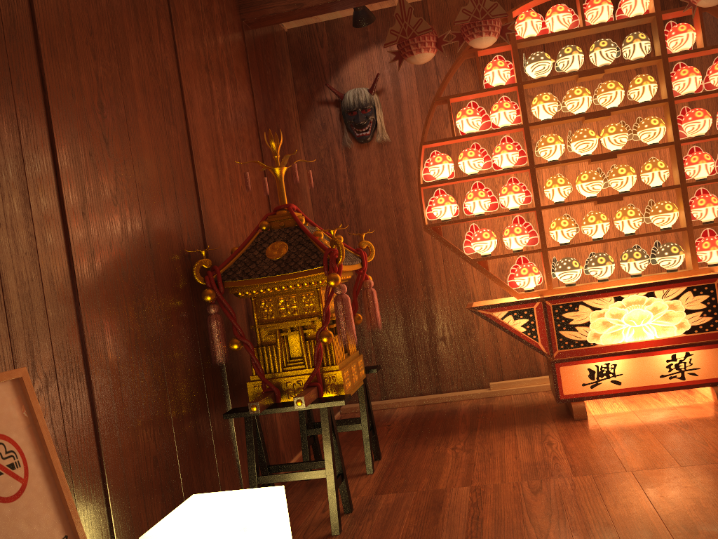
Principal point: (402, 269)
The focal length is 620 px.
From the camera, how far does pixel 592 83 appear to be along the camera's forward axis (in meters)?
3.80

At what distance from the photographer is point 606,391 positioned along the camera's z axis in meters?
3.11

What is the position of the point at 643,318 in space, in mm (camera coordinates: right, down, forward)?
(1196, 242, 3076)

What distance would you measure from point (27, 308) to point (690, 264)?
115 inches

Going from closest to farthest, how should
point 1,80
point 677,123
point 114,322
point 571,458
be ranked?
point 1,80
point 114,322
point 571,458
point 677,123

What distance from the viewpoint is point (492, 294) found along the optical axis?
155 inches

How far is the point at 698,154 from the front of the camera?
3140 millimetres

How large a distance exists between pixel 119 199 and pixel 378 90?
2.37 meters

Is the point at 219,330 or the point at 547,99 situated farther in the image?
the point at 547,99

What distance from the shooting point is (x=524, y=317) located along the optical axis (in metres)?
3.16

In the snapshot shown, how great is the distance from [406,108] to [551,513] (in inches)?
106

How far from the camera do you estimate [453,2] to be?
12.8 feet

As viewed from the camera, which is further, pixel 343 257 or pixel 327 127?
pixel 327 127

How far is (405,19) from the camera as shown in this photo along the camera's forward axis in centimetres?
303

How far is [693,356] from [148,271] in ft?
8.24

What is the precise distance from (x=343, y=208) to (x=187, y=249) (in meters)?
1.80

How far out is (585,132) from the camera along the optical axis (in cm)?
321

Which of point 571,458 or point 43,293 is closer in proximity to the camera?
point 43,293

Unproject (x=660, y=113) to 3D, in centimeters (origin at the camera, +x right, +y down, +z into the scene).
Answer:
(156, -94, 375)

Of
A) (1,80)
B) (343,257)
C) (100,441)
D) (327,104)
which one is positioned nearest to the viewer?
(1,80)

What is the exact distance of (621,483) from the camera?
222 cm

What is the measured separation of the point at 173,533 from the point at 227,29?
94.8 inches

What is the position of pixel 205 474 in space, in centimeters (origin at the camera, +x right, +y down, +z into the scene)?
(-71, 74, 222)
